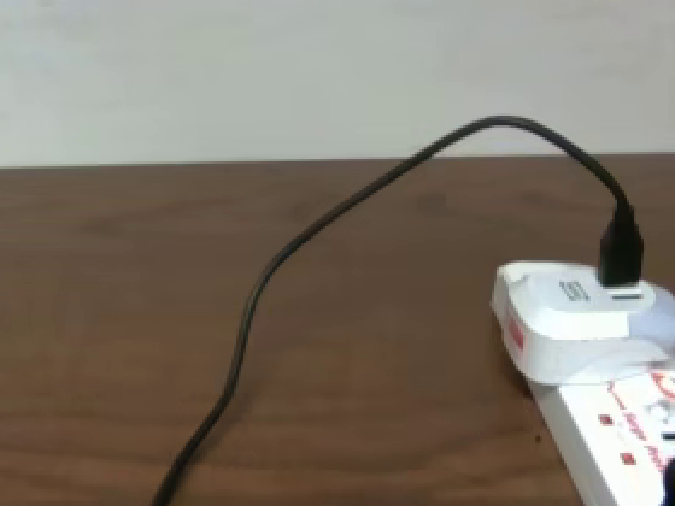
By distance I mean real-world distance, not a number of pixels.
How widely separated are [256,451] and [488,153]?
0.373m

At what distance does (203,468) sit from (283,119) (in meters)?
0.339

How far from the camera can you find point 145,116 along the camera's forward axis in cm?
59.5

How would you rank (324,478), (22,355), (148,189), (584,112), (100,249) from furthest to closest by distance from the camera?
1. (584,112)
2. (148,189)
3. (100,249)
4. (22,355)
5. (324,478)

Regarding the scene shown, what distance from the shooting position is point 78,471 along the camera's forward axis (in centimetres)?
32.4

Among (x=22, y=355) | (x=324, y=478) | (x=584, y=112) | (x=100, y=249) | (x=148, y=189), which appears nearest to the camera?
(x=324, y=478)

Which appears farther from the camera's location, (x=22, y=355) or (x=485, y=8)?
(x=485, y=8)

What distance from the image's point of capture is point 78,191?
56.8 cm

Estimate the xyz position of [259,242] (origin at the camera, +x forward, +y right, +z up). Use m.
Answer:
(0.507, -0.052, 0.007)

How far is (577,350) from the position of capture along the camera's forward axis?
0.338 metres

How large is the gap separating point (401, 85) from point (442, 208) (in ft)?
0.360

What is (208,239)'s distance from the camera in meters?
0.508

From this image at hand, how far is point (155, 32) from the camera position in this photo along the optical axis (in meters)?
0.565

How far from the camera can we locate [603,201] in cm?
56.8

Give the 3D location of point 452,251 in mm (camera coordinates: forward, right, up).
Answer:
(502, 70, 0)

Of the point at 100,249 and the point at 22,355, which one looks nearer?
the point at 22,355

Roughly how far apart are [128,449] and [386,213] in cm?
26.8

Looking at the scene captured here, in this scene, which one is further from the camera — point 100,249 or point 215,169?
point 215,169

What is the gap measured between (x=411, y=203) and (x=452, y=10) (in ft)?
0.468

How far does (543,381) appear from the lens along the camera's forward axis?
0.347m

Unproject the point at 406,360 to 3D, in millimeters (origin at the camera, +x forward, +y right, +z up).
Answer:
(402, 34, -55)

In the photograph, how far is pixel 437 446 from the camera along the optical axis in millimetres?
348

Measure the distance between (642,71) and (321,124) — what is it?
0.240 metres
